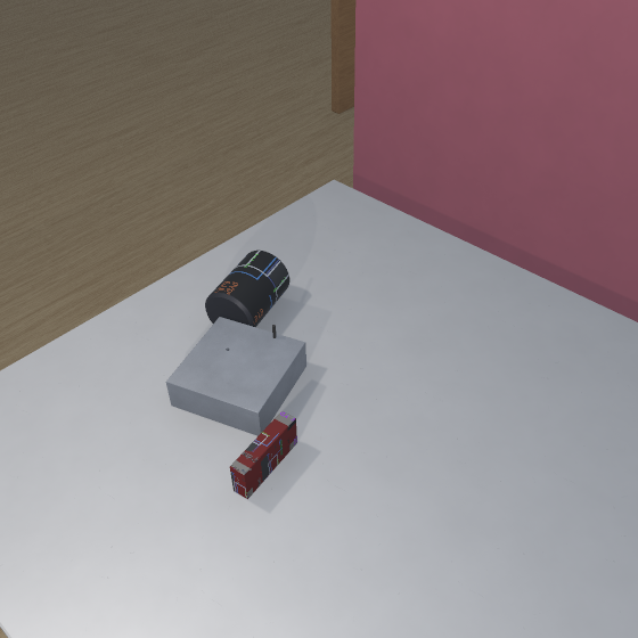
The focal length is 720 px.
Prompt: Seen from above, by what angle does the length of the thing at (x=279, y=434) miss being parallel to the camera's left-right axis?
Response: 56°

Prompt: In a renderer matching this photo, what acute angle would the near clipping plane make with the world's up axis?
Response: 42°

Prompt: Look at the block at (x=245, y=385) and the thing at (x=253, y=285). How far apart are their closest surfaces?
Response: 0.7 cm

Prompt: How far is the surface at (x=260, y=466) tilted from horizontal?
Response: 89°

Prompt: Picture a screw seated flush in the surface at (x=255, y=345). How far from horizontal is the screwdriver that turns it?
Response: 90°

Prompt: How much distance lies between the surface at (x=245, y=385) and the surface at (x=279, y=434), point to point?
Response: 8.8 cm

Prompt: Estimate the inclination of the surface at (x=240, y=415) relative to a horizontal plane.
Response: 90°

